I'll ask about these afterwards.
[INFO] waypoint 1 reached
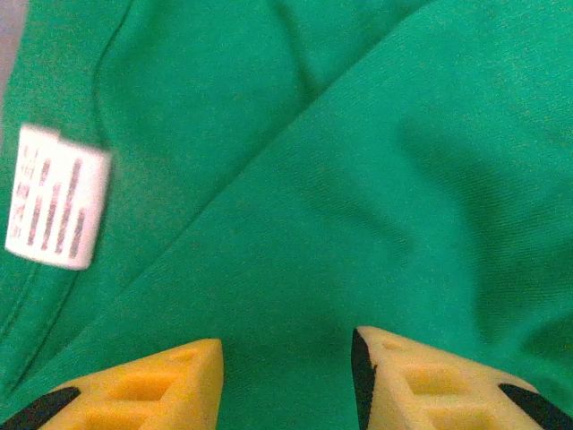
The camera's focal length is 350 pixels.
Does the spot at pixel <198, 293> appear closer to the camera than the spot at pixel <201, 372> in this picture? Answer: No
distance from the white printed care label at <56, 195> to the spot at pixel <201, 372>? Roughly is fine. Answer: 6 cm
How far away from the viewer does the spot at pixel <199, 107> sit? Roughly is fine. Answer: 9 cm
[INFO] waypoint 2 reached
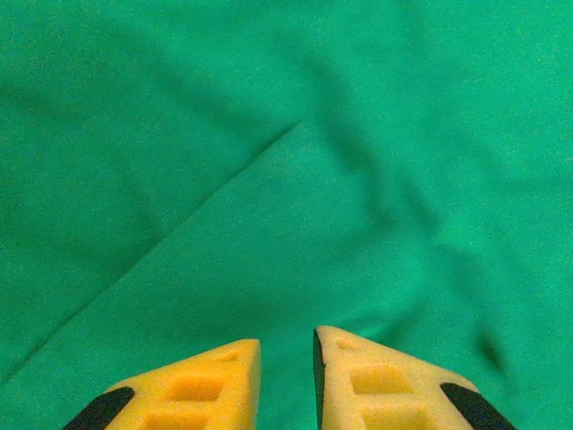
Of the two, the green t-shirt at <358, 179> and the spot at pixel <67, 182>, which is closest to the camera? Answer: The spot at pixel <67, 182>
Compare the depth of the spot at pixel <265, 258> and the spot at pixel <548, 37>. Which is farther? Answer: The spot at pixel <548, 37>
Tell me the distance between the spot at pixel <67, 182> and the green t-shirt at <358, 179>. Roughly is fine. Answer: 10 cm
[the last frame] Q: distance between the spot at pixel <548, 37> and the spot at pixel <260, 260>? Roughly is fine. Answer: 16 cm
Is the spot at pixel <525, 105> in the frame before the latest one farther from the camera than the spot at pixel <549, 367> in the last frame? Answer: No
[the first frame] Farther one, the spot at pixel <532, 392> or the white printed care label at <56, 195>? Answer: The white printed care label at <56, 195>
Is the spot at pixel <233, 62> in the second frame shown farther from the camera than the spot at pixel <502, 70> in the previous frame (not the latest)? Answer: Yes
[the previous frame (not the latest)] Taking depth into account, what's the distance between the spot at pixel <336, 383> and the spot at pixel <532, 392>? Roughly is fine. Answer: 5 cm
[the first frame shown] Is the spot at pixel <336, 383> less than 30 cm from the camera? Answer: Yes
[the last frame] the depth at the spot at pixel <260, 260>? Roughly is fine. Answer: 12 cm
